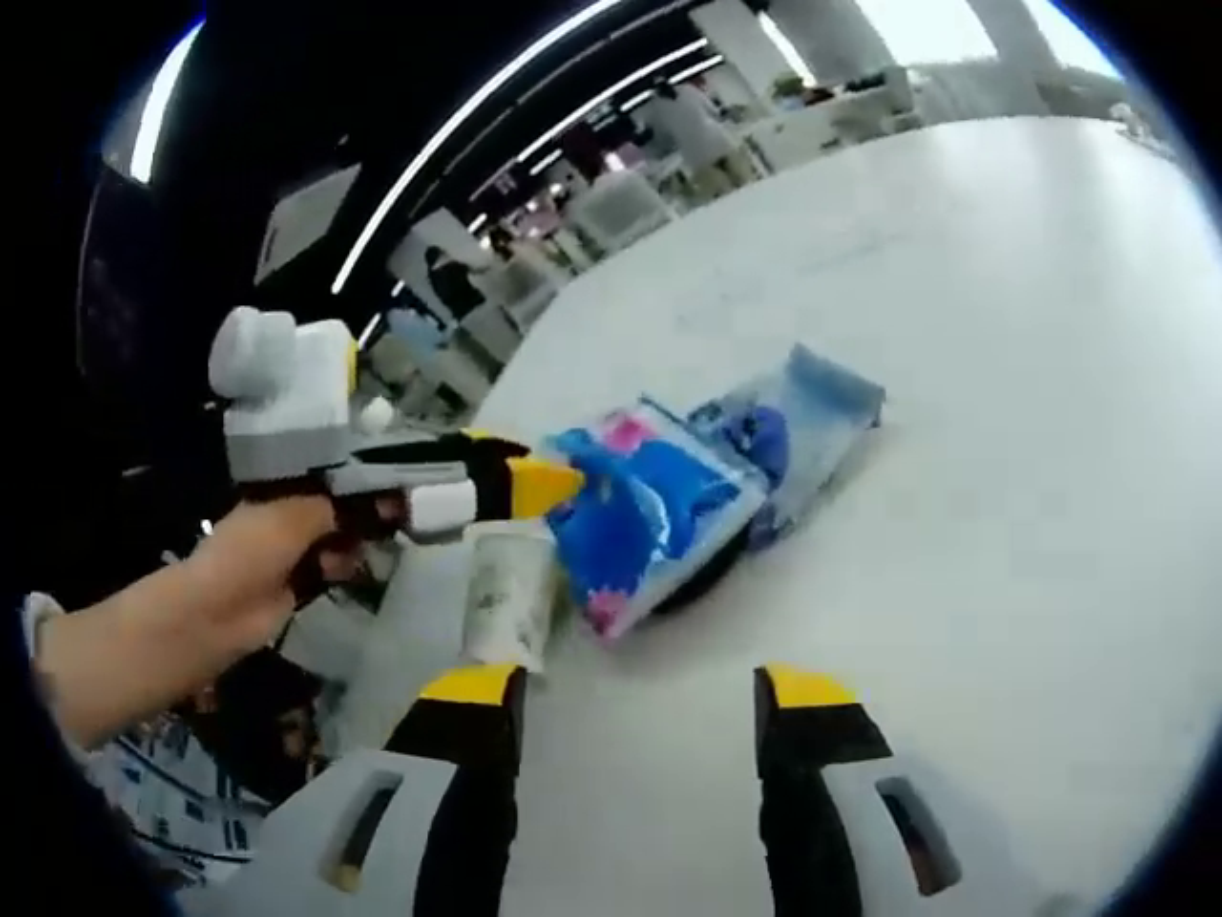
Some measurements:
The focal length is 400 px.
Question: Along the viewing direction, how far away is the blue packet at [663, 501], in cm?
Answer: about 18.9 cm

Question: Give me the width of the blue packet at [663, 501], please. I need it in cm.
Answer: about 10.4 cm

